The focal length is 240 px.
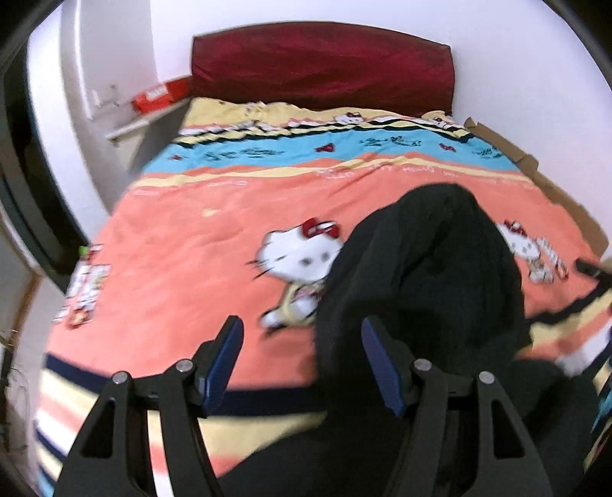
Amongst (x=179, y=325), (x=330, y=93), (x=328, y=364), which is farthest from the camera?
(x=330, y=93)

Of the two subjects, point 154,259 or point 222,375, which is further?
point 154,259

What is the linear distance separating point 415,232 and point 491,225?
18.0 cm

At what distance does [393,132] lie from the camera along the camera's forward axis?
785 millimetres

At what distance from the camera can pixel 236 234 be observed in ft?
1.312

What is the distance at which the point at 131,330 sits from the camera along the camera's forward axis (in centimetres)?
25.6

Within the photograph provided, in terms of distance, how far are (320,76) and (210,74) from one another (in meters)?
0.549

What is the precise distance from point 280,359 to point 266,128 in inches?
34.19

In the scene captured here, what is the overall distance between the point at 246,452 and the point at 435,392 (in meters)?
0.205

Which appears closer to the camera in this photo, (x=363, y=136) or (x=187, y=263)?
(x=187, y=263)

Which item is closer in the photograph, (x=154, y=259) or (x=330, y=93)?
(x=154, y=259)

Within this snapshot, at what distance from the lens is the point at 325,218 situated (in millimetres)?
422

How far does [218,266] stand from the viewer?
1.103ft

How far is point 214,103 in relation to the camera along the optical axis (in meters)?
0.908

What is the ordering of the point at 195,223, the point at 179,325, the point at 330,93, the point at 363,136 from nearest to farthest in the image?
the point at 179,325 → the point at 195,223 → the point at 363,136 → the point at 330,93

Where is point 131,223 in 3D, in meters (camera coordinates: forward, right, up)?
(0.439, -0.401, 0.079)

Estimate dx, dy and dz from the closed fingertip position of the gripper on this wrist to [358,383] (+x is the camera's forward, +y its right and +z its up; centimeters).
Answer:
(3.4, 4.5, -6.5)

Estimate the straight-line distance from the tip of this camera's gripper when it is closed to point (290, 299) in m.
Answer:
0.170

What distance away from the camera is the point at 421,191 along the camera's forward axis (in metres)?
0.216

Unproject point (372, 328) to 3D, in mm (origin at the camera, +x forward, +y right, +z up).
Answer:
(100, 31, -32)

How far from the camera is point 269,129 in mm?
819

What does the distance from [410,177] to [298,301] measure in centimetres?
46.8

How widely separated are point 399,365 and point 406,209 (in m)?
0.163

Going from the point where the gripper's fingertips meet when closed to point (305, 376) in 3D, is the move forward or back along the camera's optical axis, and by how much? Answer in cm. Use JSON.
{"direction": "forward", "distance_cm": 10.0}

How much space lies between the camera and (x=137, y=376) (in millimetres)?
211

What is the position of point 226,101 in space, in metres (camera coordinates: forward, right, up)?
(0.933, -0.379, 0.772)

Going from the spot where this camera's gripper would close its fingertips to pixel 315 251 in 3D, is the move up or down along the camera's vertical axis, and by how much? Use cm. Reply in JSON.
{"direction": "up", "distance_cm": 4.5}
